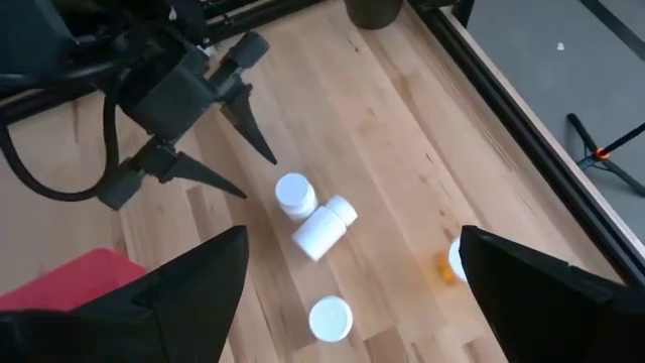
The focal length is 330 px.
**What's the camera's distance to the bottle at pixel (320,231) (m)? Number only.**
0.348

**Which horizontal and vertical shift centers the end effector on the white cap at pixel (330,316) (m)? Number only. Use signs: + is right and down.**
(-0.010, +0.156)

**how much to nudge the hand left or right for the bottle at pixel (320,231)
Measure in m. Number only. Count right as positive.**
-0.019

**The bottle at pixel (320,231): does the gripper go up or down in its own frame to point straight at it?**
down

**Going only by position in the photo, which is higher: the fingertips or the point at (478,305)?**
the fingertips

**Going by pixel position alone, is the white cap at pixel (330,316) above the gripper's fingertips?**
no

